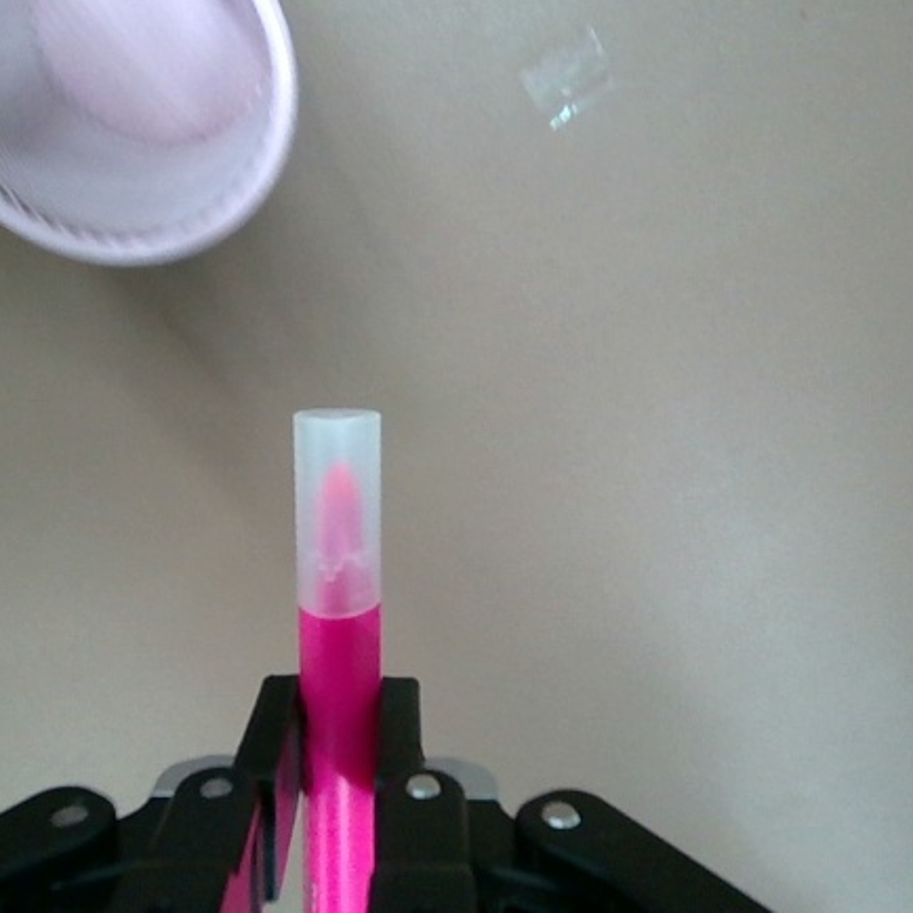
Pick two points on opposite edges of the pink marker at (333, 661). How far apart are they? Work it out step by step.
True span ~ 1.4 cm
Opposite edges: (301, 661), (379, 661)
Apparent span = 379 - 301 = 78 px
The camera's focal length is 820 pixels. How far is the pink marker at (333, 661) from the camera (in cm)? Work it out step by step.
Distance = focal length * true span / apparent span = 820 * 1.4 / 78 = 14.7 cm
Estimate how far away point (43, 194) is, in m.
0.220
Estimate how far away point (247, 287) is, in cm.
32.3
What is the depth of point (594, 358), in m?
0.361
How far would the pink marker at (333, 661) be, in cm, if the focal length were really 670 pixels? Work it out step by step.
Distance = focal length * true span / apparent span = 670 * 1.4 / 78 = 12.0 cm
